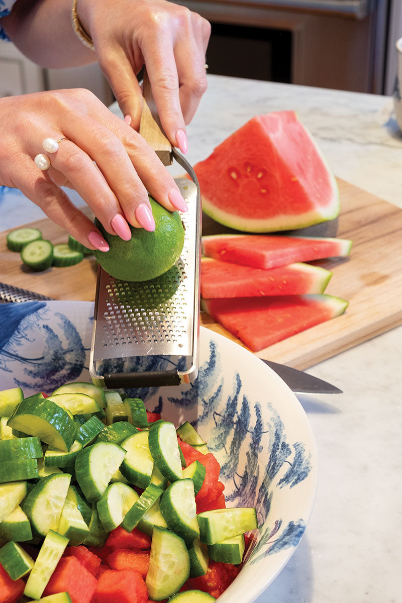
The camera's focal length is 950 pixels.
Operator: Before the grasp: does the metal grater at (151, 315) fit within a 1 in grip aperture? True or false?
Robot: False
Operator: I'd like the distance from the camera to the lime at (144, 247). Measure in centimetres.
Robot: I'd estimate 60.7 cm.
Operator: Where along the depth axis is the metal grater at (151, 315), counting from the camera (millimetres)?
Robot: About 629 mm.
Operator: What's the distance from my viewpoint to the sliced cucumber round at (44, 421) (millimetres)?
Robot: Its depth is about 545 mm.
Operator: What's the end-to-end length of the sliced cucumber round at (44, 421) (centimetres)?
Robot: Somewhere around 3.8 cm.
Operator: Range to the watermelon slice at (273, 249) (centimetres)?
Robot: The camera is 79.8 cm from the watermelon slice at (273, 249).
